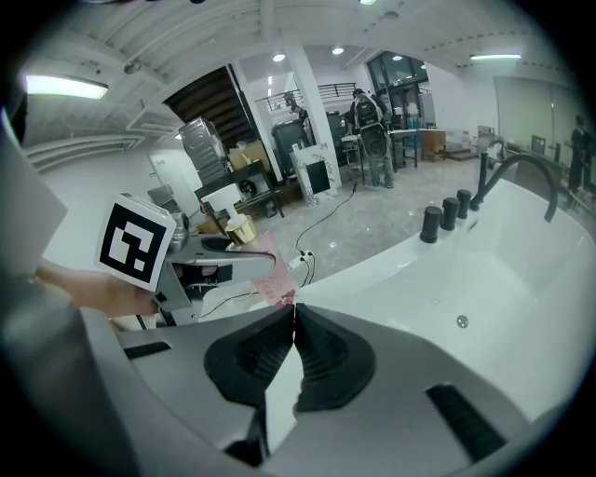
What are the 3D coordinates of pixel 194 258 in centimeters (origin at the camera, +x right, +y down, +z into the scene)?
(-10.3, 2.2, 12.0)

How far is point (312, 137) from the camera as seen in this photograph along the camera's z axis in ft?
7.799

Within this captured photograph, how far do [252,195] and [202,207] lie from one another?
1.243m

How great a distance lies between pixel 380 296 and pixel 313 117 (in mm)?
2470

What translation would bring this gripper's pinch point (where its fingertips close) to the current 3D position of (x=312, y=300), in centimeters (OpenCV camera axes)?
(3.7, 8.8, 18.5)

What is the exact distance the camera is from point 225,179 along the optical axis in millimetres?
1654

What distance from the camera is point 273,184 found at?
2.479m

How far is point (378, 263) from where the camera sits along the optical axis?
307mm

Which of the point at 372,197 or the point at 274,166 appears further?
the point at 274,166

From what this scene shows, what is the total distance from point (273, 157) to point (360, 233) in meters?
1.906

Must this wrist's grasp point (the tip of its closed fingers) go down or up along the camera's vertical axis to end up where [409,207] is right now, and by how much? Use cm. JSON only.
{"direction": "up", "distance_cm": 38.1}

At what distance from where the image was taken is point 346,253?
1124 mm

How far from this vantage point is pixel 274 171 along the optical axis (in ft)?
7.716

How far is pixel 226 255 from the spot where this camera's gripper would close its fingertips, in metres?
0.089

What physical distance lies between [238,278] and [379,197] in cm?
202.4

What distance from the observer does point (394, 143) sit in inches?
76.76

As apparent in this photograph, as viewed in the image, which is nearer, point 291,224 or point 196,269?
point 196,269

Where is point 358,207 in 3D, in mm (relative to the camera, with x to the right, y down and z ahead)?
(745, -357, 1647)

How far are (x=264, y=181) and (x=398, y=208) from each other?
7.044 ft

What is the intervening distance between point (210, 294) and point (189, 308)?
1.400 metres

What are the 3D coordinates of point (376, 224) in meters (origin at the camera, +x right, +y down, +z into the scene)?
(0.778, -0.120, 1.300)

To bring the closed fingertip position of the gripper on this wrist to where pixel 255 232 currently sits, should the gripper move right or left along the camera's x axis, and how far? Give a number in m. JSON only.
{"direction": "left", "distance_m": 0.055}

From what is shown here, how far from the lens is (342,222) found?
4.931 feet

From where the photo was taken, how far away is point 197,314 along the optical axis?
0.452 feet

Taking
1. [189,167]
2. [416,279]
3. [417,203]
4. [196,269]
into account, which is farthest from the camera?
[189,167]

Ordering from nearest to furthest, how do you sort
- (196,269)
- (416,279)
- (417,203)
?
(196,269) → (416,279) → (417,203)

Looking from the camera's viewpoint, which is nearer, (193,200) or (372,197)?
(372,197)
